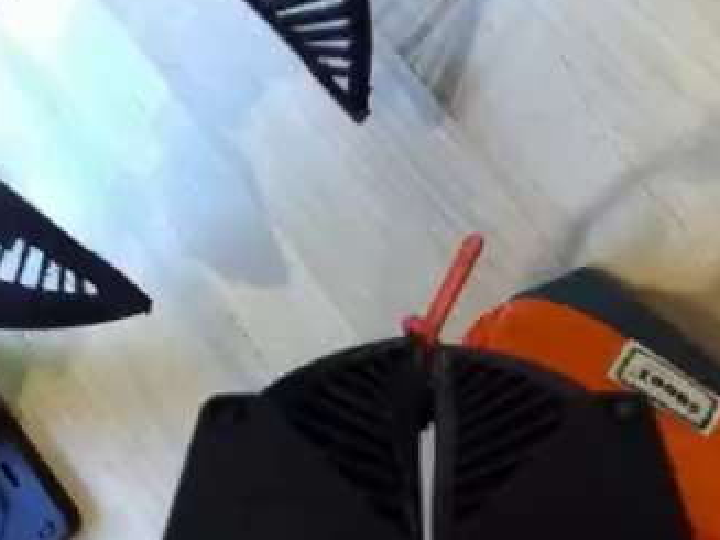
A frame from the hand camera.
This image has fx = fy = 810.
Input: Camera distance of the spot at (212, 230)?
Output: 377 millimetres.
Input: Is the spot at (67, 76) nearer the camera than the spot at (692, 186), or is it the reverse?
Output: The spot at (692, 186).
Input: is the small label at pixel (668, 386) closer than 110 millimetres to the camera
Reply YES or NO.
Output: NO.
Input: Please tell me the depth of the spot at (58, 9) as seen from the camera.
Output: 400 millimetres.
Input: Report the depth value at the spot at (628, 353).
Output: 263 millimetres.
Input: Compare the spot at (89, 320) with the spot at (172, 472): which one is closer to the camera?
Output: The spot at (89, 320).
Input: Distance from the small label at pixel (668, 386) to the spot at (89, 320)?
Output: 194 millimetres.
